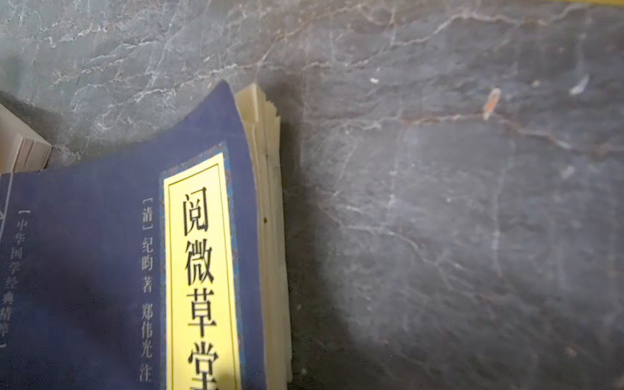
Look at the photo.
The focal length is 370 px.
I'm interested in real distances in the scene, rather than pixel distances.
**How much is the distance from the point at (409,119) to the point at (604,83)?**
36 millimeters

**How far into the scene is the point at (220,348), counting from the camera?**
92 millimeters

**How much distance separates the camera from the point at (186,352)?**
98 millimeters

**Depth order question: does the point at (61,298) come after the point at (604,83) going away from the camera?**
yes

**Please verify whether the lens is less than 200 millimeters from the point at (409,119).**
yes

**Please tell me the depth of the point at (51,279) as seen from the camera.**
132 millimeters

**What's the depth of the point at (12,376) in this frame?**
119 millimeters

**How far do you reckon the point at (61,298) is from the point at (12,376)?**
30 millimeters

